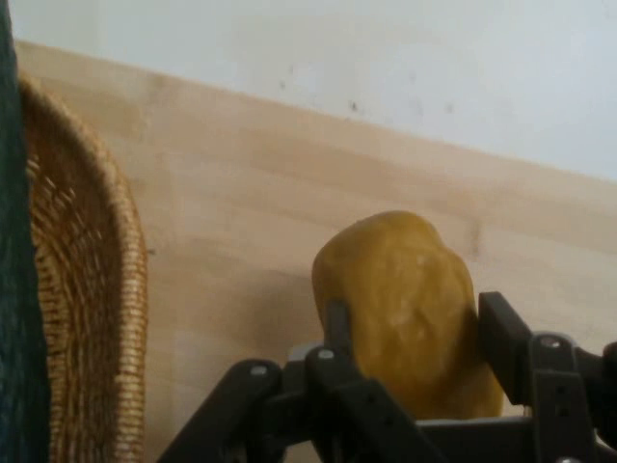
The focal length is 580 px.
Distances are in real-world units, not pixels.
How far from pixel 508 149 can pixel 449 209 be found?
0.055 meters

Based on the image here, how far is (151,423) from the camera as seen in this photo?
0.859 feet

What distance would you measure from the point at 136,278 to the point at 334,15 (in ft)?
0.732

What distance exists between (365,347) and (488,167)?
195 millimetres

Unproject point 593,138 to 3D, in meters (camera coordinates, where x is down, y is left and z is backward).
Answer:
(-0.054, -0.166, -0.344)

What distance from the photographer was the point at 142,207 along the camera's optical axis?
0.301 m

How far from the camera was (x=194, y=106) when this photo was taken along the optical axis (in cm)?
32.8

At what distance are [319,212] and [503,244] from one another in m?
0.099

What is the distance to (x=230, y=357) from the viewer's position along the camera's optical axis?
27.5 cm

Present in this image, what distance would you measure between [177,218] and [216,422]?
0.198 meters

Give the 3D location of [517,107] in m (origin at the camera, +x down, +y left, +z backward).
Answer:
(-0.073, -0.123, -0.348)

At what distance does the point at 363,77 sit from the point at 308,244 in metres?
0.113

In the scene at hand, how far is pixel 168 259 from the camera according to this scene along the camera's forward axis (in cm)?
29.2

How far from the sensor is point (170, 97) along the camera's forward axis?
0.329 m

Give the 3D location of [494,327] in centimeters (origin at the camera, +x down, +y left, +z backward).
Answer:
(2.7, -5.2, -16.5)

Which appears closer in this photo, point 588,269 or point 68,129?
point 68,129

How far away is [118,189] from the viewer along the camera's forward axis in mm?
234

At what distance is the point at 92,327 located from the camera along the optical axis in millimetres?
238

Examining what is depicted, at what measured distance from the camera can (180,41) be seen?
34.4cm

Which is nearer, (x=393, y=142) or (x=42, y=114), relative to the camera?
(x=42, y=114)

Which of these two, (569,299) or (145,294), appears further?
(569,299)
